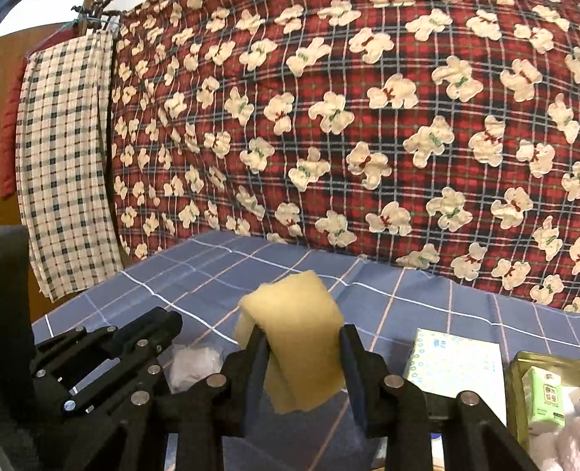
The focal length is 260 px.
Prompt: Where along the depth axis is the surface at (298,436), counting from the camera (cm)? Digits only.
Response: 15.9

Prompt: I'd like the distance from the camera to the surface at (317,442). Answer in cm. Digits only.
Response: 15.4

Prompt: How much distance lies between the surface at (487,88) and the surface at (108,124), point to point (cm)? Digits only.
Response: 103.8

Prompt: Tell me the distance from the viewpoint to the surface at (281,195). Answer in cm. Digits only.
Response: 48.0

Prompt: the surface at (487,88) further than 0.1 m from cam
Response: yes

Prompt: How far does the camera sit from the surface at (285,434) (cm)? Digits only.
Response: 16.2

